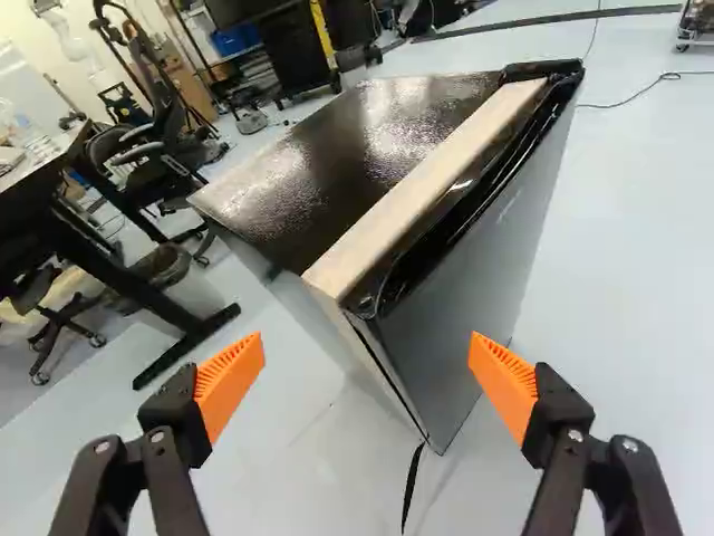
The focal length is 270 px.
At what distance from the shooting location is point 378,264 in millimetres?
229

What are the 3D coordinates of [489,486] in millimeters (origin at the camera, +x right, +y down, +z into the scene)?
(327, 558, 708)

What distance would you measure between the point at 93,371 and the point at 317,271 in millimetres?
1919

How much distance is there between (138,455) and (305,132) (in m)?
0.497

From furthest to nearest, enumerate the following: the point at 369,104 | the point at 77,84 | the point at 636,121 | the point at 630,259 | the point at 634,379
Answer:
1. the point at 77,84
2. the point at 636,121
3. the point at 630,259
4. the point at 634,379
5. the point at 369,104

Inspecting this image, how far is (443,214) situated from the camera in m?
0.253

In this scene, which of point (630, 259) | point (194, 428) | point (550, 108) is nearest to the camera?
point (194, 428)

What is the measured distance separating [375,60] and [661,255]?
14.181 ft

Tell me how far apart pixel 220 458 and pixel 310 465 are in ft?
1.167

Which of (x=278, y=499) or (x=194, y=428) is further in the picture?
(x=278, y=499)

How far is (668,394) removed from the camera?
2.394ft

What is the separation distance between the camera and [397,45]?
164.00 inches

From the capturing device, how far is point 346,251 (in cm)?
24.7

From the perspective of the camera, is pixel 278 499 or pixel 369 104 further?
pixel 278 499

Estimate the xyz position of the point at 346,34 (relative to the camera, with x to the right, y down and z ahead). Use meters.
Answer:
(-0.297, -3.378, 3.605)

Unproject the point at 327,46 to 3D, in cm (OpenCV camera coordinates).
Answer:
(-56.2, -323.3, 364.0)

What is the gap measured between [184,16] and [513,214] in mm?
4872

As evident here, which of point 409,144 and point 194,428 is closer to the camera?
point 194,428

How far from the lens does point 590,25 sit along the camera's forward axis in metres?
2.643

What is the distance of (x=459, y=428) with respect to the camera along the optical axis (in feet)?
2.580

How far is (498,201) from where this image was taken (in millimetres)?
282

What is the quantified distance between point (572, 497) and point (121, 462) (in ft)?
0.524

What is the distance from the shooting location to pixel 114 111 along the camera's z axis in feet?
8.174
